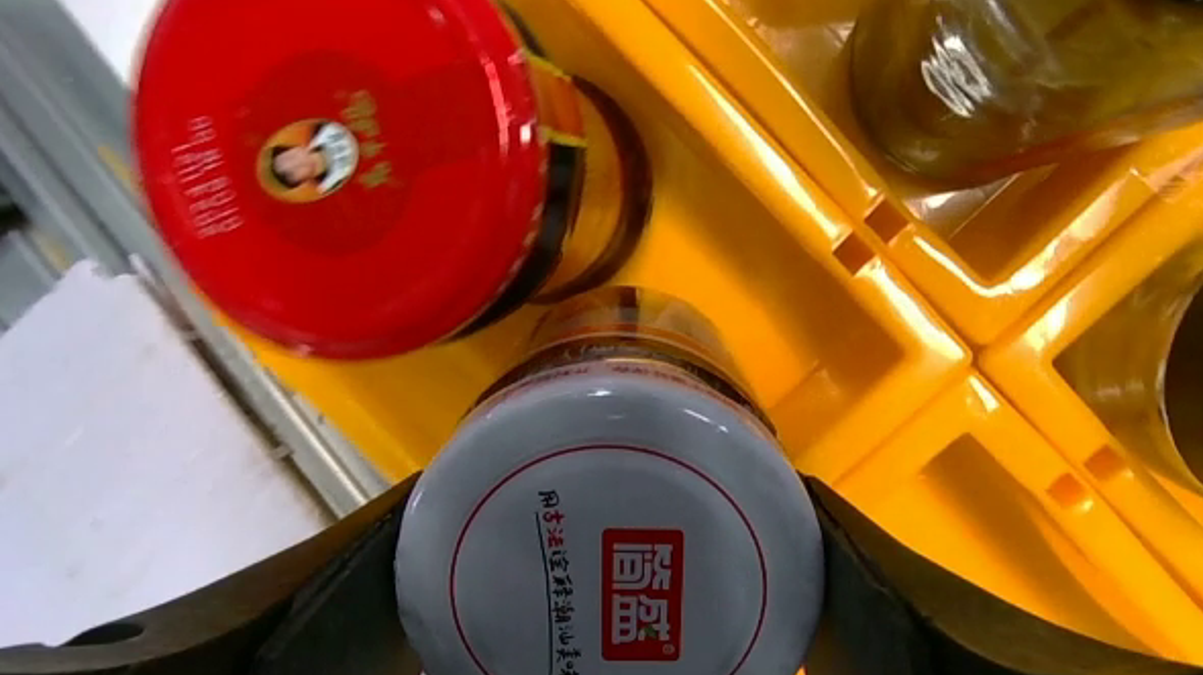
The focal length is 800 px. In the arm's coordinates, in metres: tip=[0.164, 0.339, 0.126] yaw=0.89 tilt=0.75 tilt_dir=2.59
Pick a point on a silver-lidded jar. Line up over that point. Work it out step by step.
Silver-lidded jar: pixel (608, 565)
Where the gripper would land: (619, 492)
Gap right in the image ≈ 0.006 m
Gap up in the image ≈ 0.001 m
Image right, in the arm's axes = (cos(yaw), sin(yaw)) = (cos(0.89), sin(0.89)) = (0.629, 0.777)
Image up, in the arm's axes = (-sin(yaw), cos(yaw)) = (-0.777, 0.629)
Move = gap right × image right + gap up × image up = 0.006 × (0.629, 0.777) + 0.001 × (-0.777, 0.629) = (0.003, 0.005) m
New position = tip + move = (0.164, 0.339) + (0.003, 0.005) = (0.167, 0.344) m
Distance to move = √(0.003² + 0.005²) = 0.006 m
Lined up already (within 0.02 m)? 0.006 < 0.02, so yes
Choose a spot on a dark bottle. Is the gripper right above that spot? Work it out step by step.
Dark bottle: pixel (1000, 56)
Where the gripper would land: (619, 492)
Gap right in the image ≈ 0.063 m
Gap up in the image ≈ 0.076 m
Image right, in the arm's axes = (cos(yaw), sin(yaw)) = (cos(0.89), sin(0.89)) = (0.629, 0.777)
Image up, in the arm's axes = (-sin(yaw), cos(yaw)) = (-0.777, 0.629)
Move = gap right × image right + gap up × image up = 0.063 × (0.629, 0.777) + 0.076 × (-0.777, 0.629) = (-0.019, 0.097) m
New position = tip + move = (0.164, 0.339) + (-0.019, 0.097) = (0.145, 0.436) m
Distance to move = √((-0.019)² + 0.097²) = 0.099 m
Lined up (within 0.02 m)? 0.099 ≥ 0.02, so no
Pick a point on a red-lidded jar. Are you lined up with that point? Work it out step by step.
Red-lidded jar: pixel (337, 127)
Where the gripper would land: (619, 492)
Gap right in the image ≈ -0.036 m
Gap up in the image ≈ 0.061 m
Image right, in the arm's axes = (cos(yaw), sin(yaw)) = (cos(0.89), sin(0.89)) = (0.629, 0.777)
Image up, in the arm's axes = (-sin(yaw), cos(yaw)) = (-0.777, 0.629)
Move = gap right × image right + gap up × image up = -0.036 × (0.629, 0.777) + 0.061 × (-0.777, 0.629) = (-0.070, 0.010) m
New position = tip + move = (0.164, 0.339) + (-0.070, 0.010) = (0.094, 0.349) m
Distance to move = √((-0.070)² + 0.010²) = 0.071 m
Lined up (within 0.02 m)? 0.071 ≥ 0.02, so no
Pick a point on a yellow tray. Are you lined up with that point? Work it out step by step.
Yellow tray: pixel (735, 292)
Where the gripper would land: (619, 492)
Gap right in the image ≈ 0.019 m
Gap up in the image ≈ 0.037 m
Image right, in the arm's axes = (cos(yaw), sin(yaw)) = (cos(0.89), sin(0.89)) = (0.629, 0.777)
Image up, in the arm's axes = (-sin(yaw), cos(yaw)) = (-0.777, 0.629)
Move = gap right × image right + gap up × image up = 0.019 × (0.629, 0.777) + 0.037 × (-0.777, 0.629) = (-0.017, 0.038) m
New position = tip + move = (0.164, 0.339) + (-0.017, 0.038) = (0.147, 0.377) m
Distance to move = √((-0.017)² + 0.038²) = 0.042 m
Lined up (within 0.02 m)? 0.042 ≥ 0.02, so no
